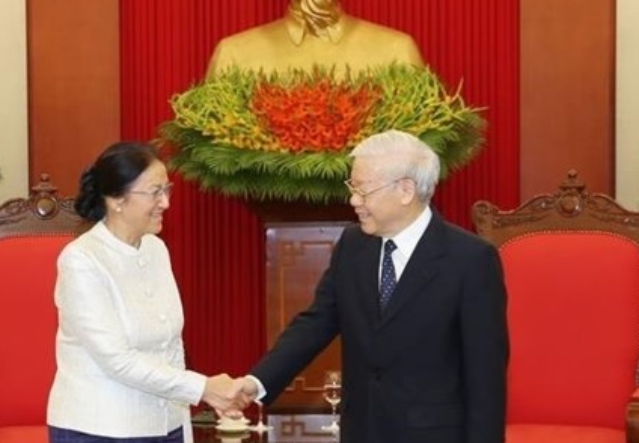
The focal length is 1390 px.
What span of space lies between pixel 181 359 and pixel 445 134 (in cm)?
208

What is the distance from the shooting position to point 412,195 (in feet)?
9.25

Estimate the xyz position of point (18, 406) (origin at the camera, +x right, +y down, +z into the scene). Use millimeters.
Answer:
(-925, 568, 4282)

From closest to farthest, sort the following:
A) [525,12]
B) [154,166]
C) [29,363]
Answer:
[154,166], [29,363], [525,12]

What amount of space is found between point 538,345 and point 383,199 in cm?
172

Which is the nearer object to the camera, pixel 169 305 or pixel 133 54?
pixel 169 305

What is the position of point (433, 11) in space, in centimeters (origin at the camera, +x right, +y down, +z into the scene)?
(56, -104, 689)

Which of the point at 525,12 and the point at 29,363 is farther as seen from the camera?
the point at 525,12

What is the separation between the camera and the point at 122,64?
6.88 m

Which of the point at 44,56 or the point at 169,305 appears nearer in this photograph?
the point at 169,305

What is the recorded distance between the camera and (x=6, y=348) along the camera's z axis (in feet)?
14.2

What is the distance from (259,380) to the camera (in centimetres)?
309

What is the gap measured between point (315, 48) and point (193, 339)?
5.50 ft

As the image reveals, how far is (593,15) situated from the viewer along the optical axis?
6670 millimetres

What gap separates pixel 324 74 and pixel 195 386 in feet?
8.02

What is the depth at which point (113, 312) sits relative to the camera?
2817mm

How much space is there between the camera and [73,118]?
6.78 m

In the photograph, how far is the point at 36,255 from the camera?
438 centimetres

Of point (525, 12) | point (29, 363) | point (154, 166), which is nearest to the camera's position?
point (154, 166)

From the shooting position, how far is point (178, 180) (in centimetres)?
681

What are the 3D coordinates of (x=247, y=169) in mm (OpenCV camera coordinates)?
(-244, -178, 4758)

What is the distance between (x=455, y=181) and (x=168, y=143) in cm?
184

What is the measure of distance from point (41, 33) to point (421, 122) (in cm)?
267
